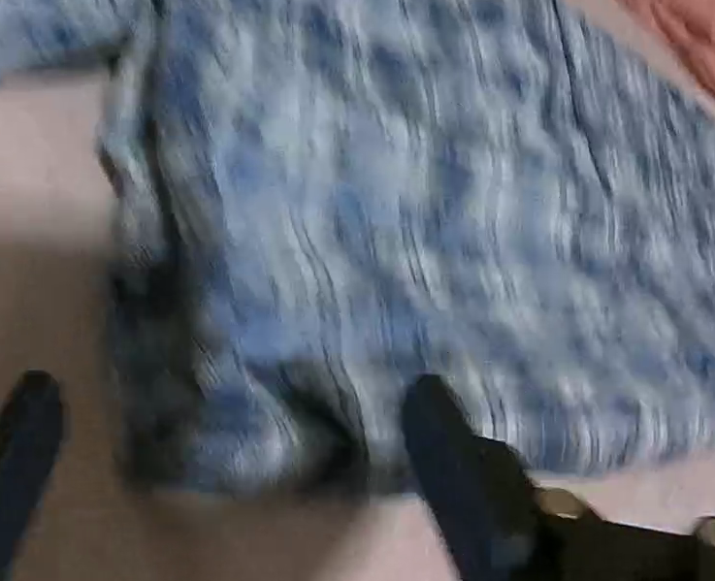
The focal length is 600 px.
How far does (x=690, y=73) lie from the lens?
773 millimetres

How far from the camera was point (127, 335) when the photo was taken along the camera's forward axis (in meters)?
0.14

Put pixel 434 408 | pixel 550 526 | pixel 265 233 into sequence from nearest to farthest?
pixel 550 526 → pixel 434 408 → pixel 265 233

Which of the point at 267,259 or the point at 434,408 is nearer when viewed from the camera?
the point at 434,408

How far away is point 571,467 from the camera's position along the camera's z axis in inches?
7.81

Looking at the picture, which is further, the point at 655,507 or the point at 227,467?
the point at 655,507

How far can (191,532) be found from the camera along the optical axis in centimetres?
12.9

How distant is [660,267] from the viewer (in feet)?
1.09

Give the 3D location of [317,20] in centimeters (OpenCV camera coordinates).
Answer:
(-1.5, -13.0, 26.7)

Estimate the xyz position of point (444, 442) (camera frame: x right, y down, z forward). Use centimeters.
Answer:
(1.6, 2.6, 10.1)

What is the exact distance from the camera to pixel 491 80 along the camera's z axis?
0.33 m

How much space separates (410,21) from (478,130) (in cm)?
8.5

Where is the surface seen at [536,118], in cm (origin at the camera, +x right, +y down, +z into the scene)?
(11.2, -9.9, 33.9)

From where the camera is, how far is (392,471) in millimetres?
154

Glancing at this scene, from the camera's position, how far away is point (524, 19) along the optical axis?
1.204ft

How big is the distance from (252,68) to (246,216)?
74mm

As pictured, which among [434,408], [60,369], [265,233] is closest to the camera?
[434,408]

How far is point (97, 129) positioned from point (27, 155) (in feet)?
0.09

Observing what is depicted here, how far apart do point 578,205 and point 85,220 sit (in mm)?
258

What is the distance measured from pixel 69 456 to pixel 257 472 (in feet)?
0.15

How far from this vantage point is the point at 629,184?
37.4cm
